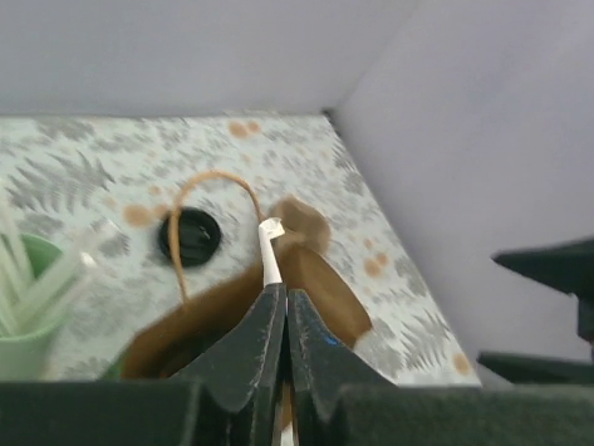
Prompt: Tell me the distance between the camera and pixel (x=431, y=270). Tell me briefly.
Response: Approximately 99.7 centimeters.

Prompt: closer to camera: pixel (x=302, y=29) or pixel (x=302, y=103)? Answer in a sentence.
Response: Pixel (x=302, y=29) is the nearer one.

Prompt: How far away does pixel (x=367, y=11) sit from the point where this was shot? Tell me briefly.
Response: Looks like 89.4 centimeters.

Prompt: depth of pixel (x=504, y=0)
Tell me briefly.
Response: Estimated at 82.8 centimeters.

Prompt: camera distance: pixel (x=399, y=148) less than pixel (x=506, y=162)?
Response: no

Prompt: How far would I have to move to get from pixel (x=302, y=103) to pixel (x=431, y=270) in a straight line? Tell me briefly.
Response: Best guess: 43.8 centimeters.

